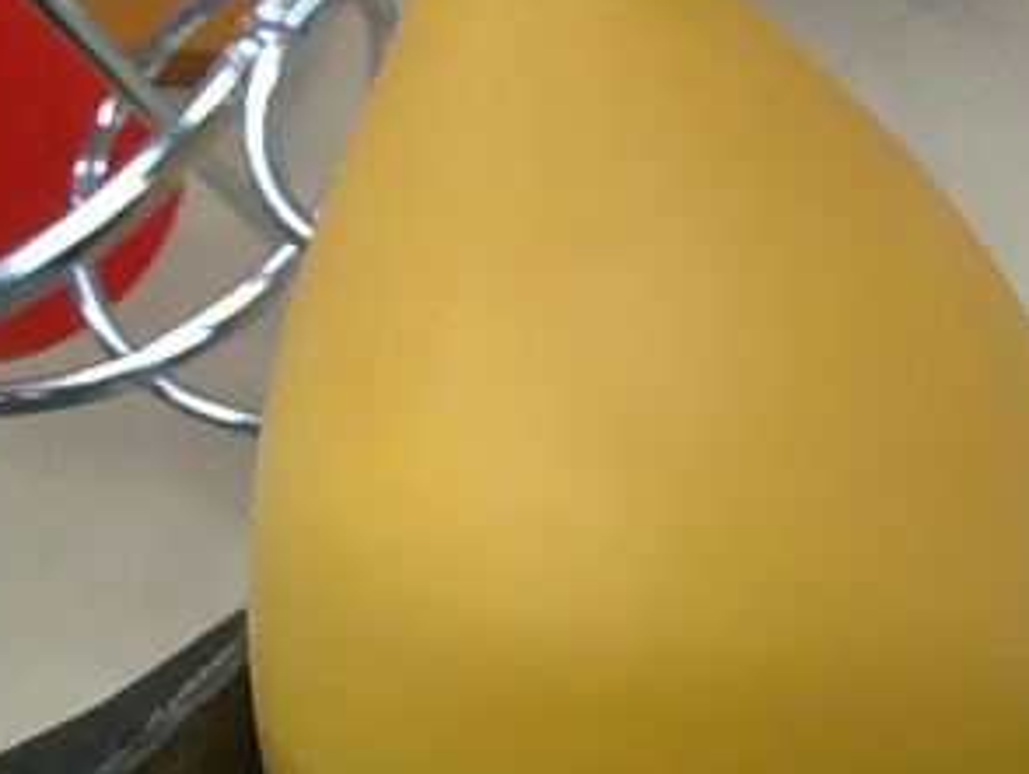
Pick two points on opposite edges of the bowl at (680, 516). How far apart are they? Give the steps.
Physical size ~ 4.9 cm
Edge pixels: (292, 301), (1020, 301)
Size in pixels = 1020 - 292 = 728 px
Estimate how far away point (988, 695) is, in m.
0.10
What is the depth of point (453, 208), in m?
0.09
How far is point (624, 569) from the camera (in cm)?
8.8
